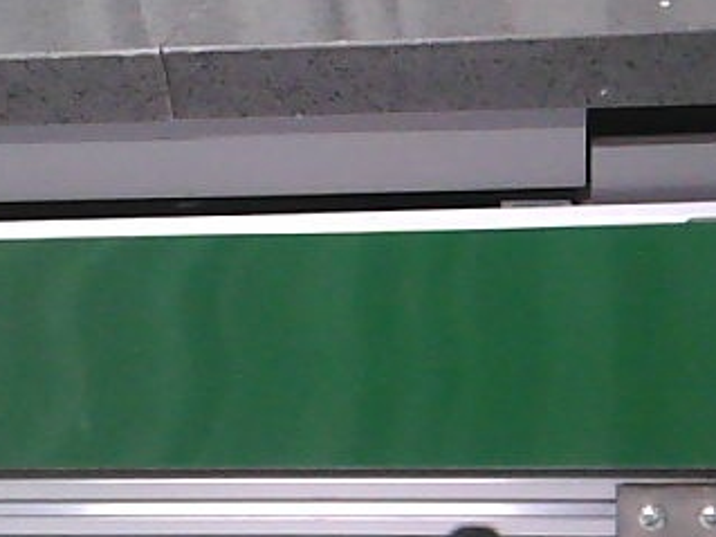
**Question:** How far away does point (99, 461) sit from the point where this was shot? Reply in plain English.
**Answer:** Roughly 12 in.

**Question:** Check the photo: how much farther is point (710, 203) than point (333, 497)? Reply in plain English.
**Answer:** The gap is 11 in.

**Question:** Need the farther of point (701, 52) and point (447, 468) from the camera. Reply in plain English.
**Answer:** The more distant is point (701, 52).

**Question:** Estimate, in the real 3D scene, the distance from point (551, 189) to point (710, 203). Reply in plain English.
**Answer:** approx 3 in

